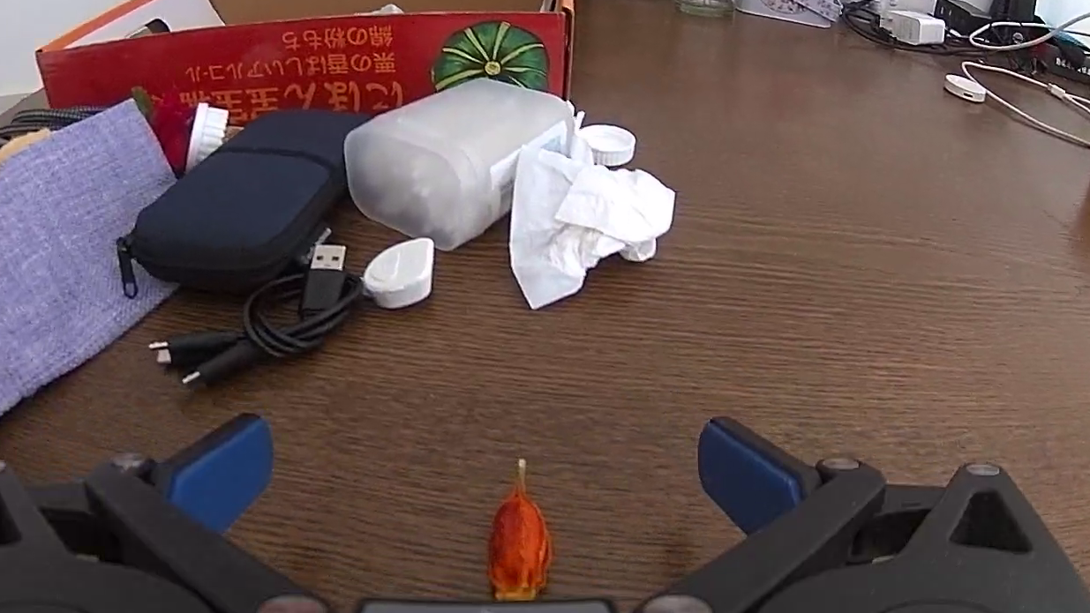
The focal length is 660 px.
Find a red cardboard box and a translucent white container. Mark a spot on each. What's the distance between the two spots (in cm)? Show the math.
Red cardboard box: pixel (253, 44), depth ~ 31.9 cm
Translucent white container: pixel (430, 168), depth ~ 24.5 cm
Difference across the image ~ 13.1 cm
Depth difference = 31.9 - 24.5 = 7.4 cm
Straight-line distance = sqrt(difference across the image**2 + depth difference**2) = sqrt(13.1**2 + 7.4**2) = 15.0 cm
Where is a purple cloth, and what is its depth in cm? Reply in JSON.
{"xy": [47, 303], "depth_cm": 20.6}
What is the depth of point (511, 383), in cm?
20.5
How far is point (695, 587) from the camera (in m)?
0.06
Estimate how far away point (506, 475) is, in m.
0.18
